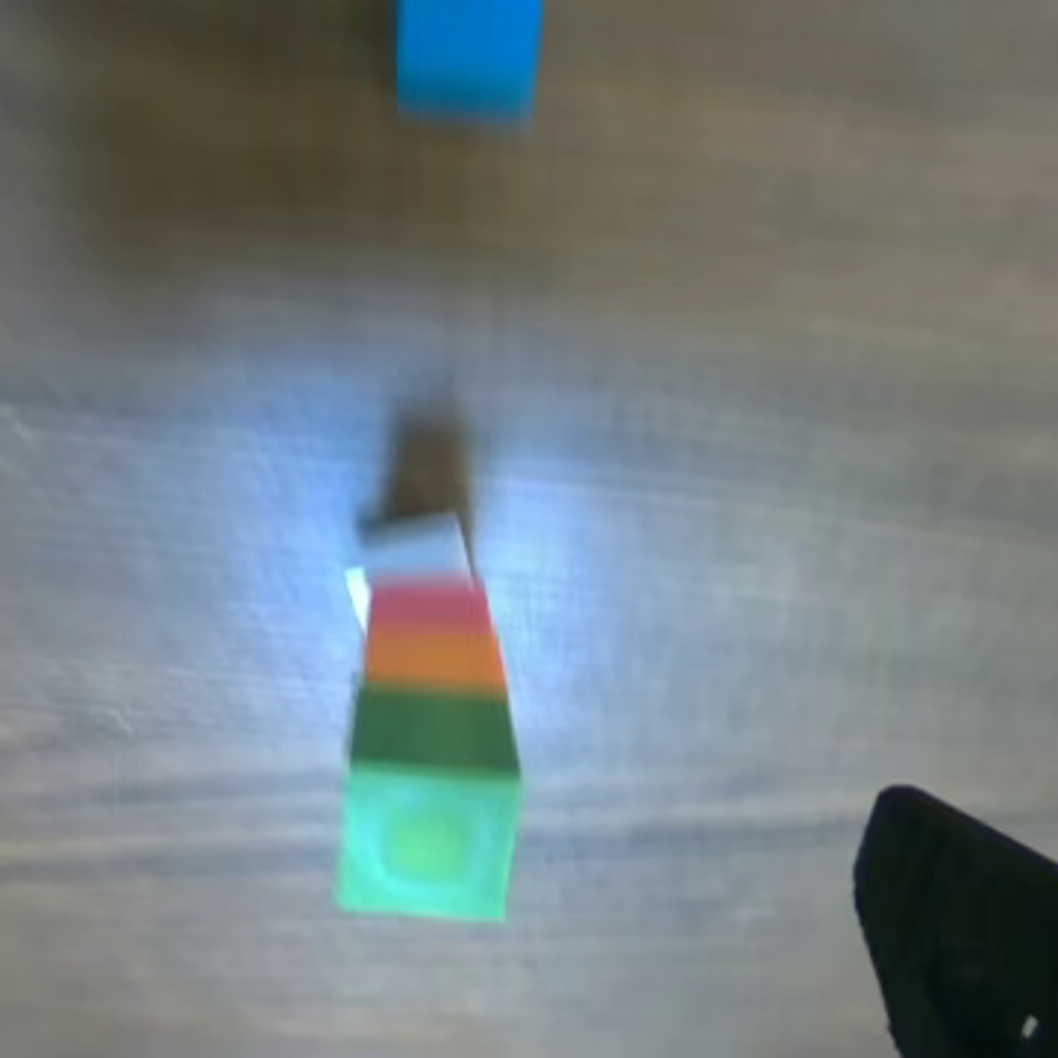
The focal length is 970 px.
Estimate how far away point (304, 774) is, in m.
0.25
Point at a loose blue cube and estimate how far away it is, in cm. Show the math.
Position in the image: (468, 48)
Opposite edges: (392, 63), (536, 63)
Apparent size = 536 − 392 = 144 px
True size ≈ 2.6 cm
Depth = focal length × true size ÷ apparent size = 970 × 2.6 ÷ 144 = 17.5 cm
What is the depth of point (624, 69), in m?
0.20
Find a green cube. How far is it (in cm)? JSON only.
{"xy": [433, 839], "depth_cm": 14.2}
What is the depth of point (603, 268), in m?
0.21
